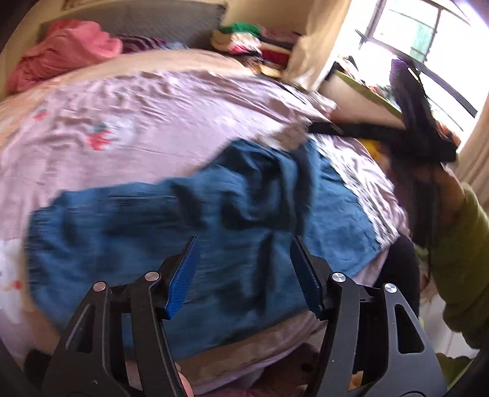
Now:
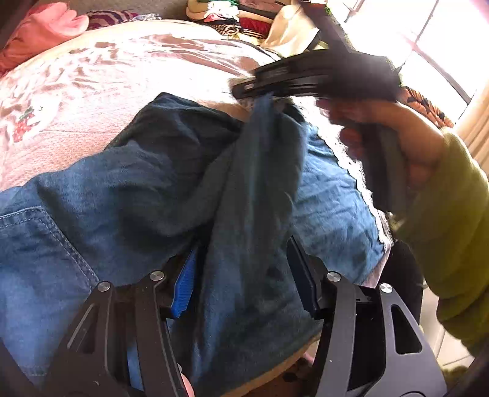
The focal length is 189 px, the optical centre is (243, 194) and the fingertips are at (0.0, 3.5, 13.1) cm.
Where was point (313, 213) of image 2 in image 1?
[325, 217]
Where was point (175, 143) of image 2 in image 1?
[249, 171]
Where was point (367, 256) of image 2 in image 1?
[366, 250]
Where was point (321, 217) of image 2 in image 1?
[331, 219]
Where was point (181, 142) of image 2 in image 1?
[250, 170]
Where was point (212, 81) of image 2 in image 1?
[254, 123]
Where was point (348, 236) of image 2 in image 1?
[349, 233]
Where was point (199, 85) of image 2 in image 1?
[245, 127]
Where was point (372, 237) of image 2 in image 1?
[370, 237]
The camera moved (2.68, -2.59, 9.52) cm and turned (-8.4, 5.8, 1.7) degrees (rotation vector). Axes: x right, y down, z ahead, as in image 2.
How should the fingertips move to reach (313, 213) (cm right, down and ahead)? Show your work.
Match in image 1: (325, 217)
Lens distortion: small
Without the rotation = (325, 217) rotated by (8.4, -5.8, -1.7) degrees = (303, 187)
Parallax in y = 187 - 213 = -26 px
Pixels from centre = 187 - 194 = -7 px
Depth = (focal length * move down - pixels from centre * move ahead) / parallax = (189 * (-2.59) - (-7) * 9.52) / (-26) = (-489.51 - (-66.64)) / (-26) = -422.87 / (-26) = 16.3 cm
Right of the camera ~ 6.3 cm
Down from the camera ~ 1.7 cm
Offset = (right, down, depth) - fingertips = (6.3, 1.7, 16.3) - (0.0, 3.5, 13.1) = (6.3, -1.8, 3.2) cm
Between the fingers? no
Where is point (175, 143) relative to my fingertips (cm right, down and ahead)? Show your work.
Match in image 1: (249, 171)
Lens distortion: too large to triangulate
Estimated depth ~ 11.7 cm
Right of the camera ~ -4.6 cm
Down from the camera ~ -3.4 cm
Offset = (right, down, depth) - fingertips = (-4.6, -3.4, 11.7) - (0.0, 3.5, 13.1) = (-4.6, -6.9, -1.4) cm
Between the fingers? no
